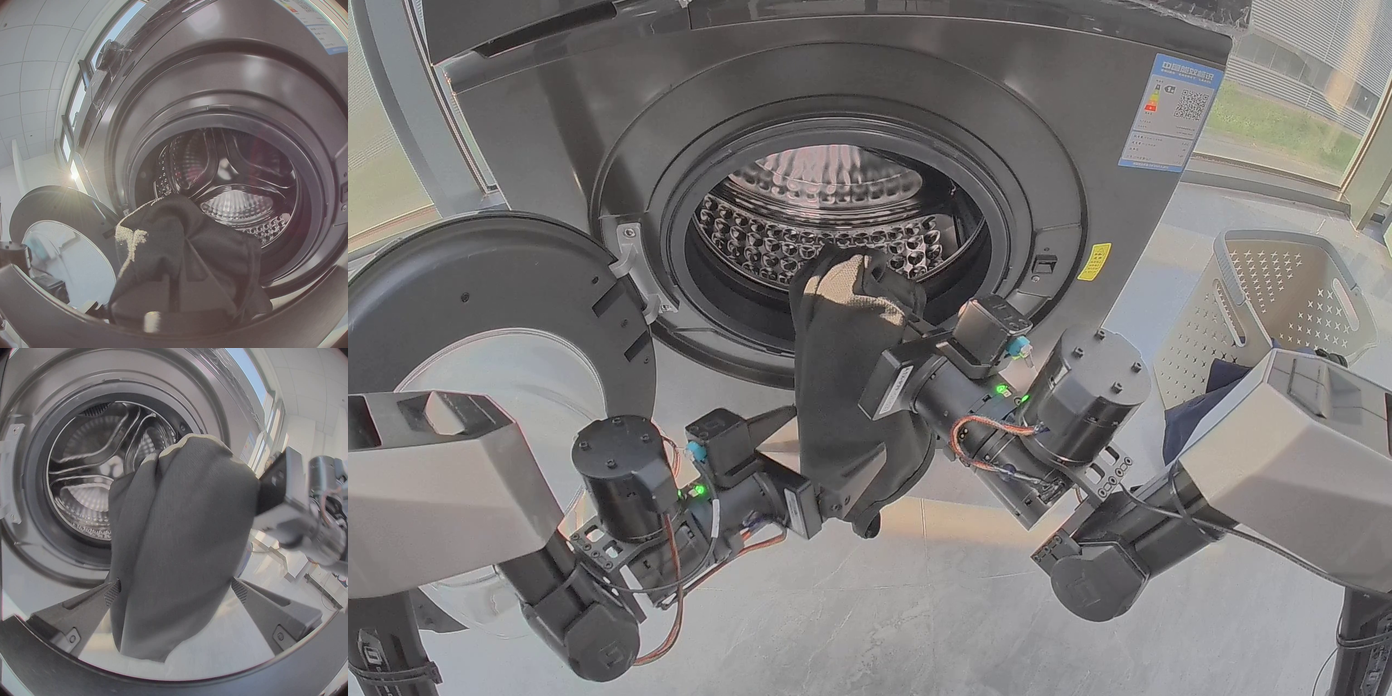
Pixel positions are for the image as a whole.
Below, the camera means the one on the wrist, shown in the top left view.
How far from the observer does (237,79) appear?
0.087m

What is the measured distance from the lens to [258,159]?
33.5 centimetres

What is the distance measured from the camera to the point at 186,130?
12.4 cm

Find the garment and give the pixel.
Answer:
(189, 257)

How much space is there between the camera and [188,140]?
0.456 metres

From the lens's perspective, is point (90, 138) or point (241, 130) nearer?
point (241, 130)

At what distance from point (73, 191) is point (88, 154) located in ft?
0.344

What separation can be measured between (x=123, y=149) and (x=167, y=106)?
11.3 centimetres

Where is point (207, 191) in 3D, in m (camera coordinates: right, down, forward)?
(0.136, 0.071, 0.460)

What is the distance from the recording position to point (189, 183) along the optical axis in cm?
50.4

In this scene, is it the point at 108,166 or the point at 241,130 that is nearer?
the point at 241,130

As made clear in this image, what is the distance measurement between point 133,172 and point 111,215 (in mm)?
136

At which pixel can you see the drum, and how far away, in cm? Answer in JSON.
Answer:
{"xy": [243, 190], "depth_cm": 38.5}

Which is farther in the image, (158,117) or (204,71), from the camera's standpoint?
(158,117)

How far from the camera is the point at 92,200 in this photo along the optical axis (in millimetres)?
239

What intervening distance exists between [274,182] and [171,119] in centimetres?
40.5

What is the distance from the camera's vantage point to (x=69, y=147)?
2287 millimetres

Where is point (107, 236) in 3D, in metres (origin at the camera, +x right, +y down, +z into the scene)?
(-0.150, 0.144, 0.226)

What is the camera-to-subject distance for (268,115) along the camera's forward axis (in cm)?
8.3
